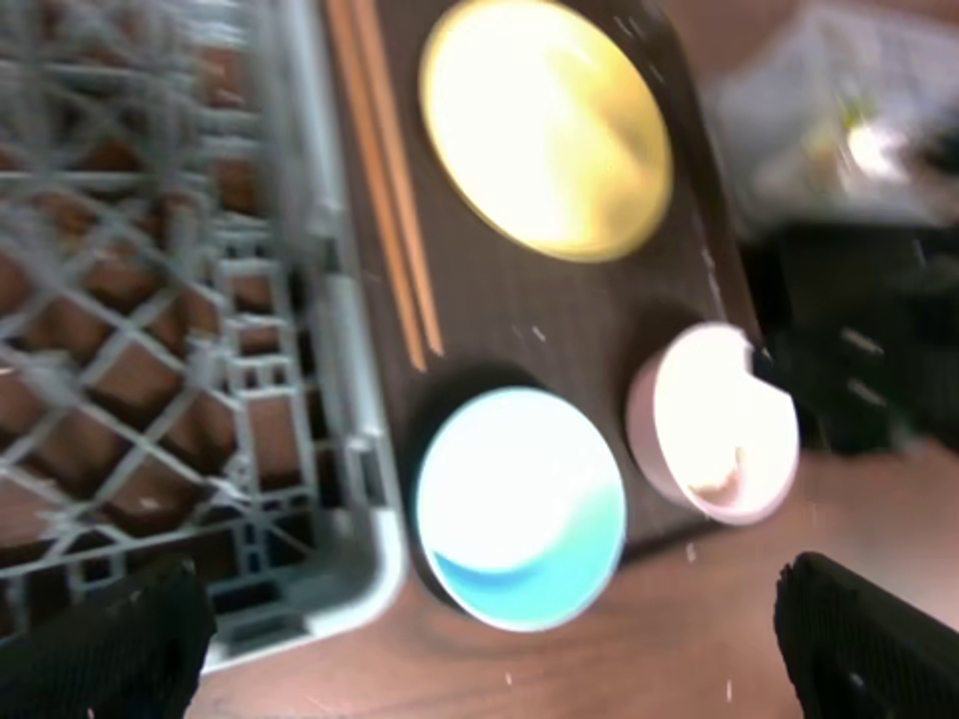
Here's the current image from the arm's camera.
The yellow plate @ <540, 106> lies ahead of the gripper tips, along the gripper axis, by 15.9 inches.
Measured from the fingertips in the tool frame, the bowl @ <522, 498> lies 0.9 inches to the right, 6.6 inches down and 9.2 inches forward.
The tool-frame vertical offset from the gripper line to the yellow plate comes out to 1.3 inches up.
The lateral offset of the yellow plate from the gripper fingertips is 1.5 inches to the right.
